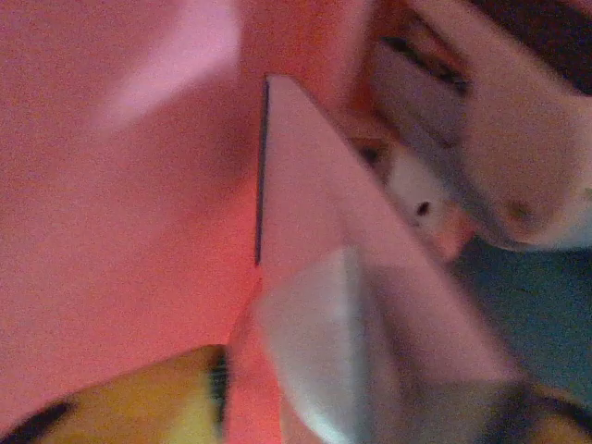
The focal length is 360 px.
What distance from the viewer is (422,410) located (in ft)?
0.20

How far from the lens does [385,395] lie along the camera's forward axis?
7.7 centimetres

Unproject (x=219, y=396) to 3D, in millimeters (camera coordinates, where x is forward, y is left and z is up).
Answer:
(77, 17, -38)

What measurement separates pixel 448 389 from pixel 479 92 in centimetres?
8.4

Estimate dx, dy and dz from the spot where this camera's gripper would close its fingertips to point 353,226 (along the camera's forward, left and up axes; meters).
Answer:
(-0.005, -0.012, 0.035)

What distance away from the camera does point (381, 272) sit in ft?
0.27

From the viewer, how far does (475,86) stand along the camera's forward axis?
0.11m

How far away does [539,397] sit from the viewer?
0.202 feet

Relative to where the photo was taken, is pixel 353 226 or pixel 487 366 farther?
pixel 353 226

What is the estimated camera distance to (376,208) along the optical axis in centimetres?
8.3

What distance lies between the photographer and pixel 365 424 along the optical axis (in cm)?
8.3

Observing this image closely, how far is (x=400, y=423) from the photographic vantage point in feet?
0.22

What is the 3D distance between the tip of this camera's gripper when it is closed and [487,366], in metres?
0.05

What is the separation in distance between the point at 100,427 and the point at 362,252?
0.199 ft

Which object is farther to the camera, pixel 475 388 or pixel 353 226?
pixel 353 226

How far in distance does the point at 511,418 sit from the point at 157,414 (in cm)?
6.1

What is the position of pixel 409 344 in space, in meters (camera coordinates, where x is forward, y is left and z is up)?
(0.073, -0.022, -0.025)

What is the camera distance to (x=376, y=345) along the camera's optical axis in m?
0.08

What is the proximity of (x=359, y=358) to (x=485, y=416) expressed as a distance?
0.03 meters

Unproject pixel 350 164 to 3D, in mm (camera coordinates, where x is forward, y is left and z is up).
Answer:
(93, -13, 15)
